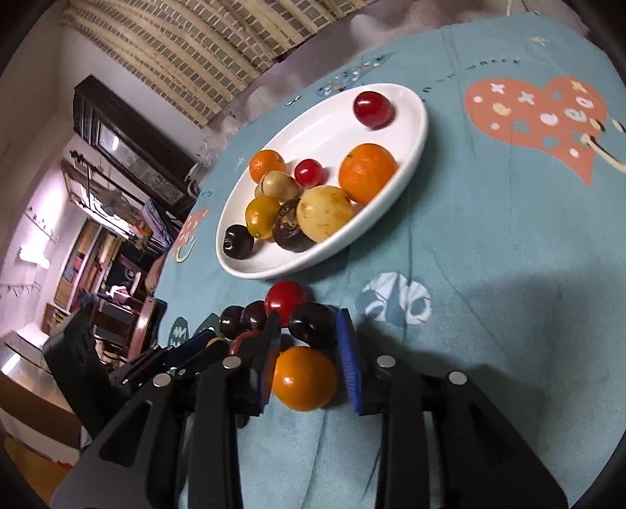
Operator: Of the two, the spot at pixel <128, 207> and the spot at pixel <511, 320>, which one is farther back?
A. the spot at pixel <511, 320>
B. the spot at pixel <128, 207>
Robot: B. the spot at pixel <128, 207>
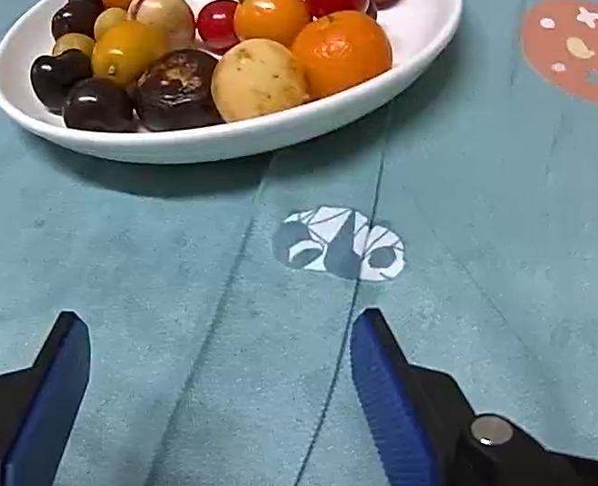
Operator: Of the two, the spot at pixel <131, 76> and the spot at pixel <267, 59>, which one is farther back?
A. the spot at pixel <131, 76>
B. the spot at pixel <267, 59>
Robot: A. the spot at pixel <131, 76>
